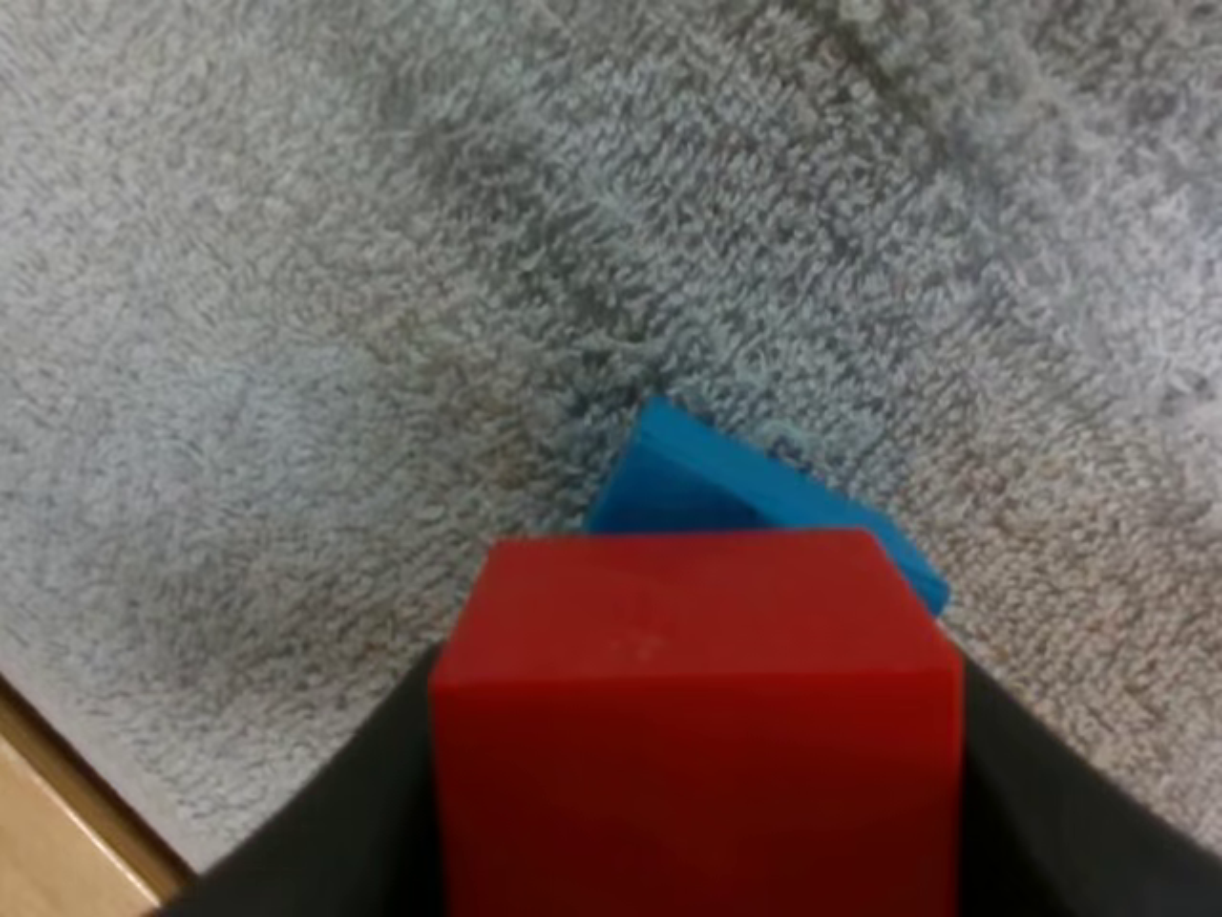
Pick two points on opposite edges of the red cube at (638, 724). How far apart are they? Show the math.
Real span ≈ 4.3 cm
Edge pixels: (434, 724), (961, 724)
Apparent span = 961 - 434 = 527 px
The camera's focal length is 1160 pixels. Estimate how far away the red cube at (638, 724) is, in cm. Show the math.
Depth = focal length × real span / apparent span = 1160 × 4.3 / 527 = 9.5 cm
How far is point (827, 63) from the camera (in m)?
0.154
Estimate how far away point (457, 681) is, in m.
0.095
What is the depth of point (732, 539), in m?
0.128
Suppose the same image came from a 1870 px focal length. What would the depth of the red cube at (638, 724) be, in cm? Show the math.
Depth = focal length × real span / apparent span = 1870 × 4.3 / 527 = 15.3 cm
